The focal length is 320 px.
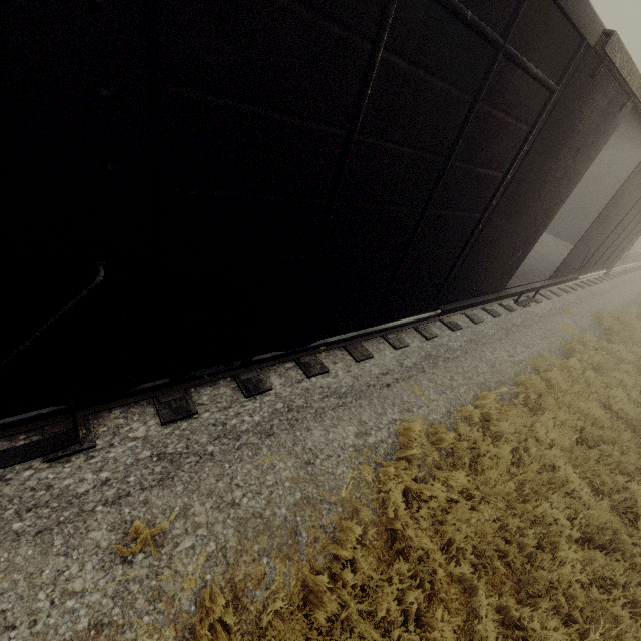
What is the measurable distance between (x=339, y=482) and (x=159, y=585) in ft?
6.64

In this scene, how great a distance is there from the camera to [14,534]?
2.68 metres

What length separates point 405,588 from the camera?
3.27m

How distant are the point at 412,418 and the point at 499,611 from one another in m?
2.36

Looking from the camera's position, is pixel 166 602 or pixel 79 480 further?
pixel 79 480

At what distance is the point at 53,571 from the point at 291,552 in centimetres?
205

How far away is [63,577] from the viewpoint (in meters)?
2.58

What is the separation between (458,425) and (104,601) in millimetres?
4998

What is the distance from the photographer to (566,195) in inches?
217

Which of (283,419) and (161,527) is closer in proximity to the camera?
(161,527)

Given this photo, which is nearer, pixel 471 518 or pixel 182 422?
pixel 182 422

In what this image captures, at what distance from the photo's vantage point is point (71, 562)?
8.76ft

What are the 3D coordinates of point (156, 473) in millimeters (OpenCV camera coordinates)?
(-1711, 1596, 3350)

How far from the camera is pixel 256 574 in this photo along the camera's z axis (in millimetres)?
3113

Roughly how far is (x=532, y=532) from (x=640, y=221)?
1167 cm

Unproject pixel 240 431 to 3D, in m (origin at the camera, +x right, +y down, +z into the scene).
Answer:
(-0.99, 1.37, 3.97)

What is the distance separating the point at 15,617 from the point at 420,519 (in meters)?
3.82

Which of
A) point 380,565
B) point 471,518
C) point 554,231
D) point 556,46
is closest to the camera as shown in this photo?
point 556,46

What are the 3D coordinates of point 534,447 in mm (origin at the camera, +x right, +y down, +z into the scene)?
(3719, 2204, 5574)

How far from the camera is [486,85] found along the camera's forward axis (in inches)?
111

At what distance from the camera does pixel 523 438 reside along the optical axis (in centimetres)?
563

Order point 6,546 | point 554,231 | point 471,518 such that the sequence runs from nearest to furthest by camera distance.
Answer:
point 6,546
point 471,518
point 554,231

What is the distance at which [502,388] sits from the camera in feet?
19.6
